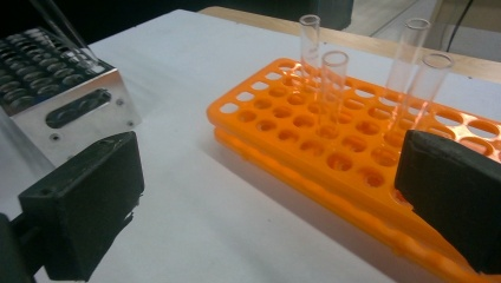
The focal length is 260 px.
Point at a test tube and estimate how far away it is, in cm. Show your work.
Pixel: (334, 58)
Edge pixels: (320, 94), (343, 95)
Apparent size = √((343 − 320)² + (95 − 94)²) = 23 px
Real size ≈ 1.4 cm
Distance = focal length × real size ÷ apparent size = 260 × 1.4 ÷ 23 = 15.8 cm
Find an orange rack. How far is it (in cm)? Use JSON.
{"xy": [339, 169], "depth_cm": 18.2}
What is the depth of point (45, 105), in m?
0.233
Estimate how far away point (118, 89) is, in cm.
27.8
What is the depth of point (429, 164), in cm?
7.3
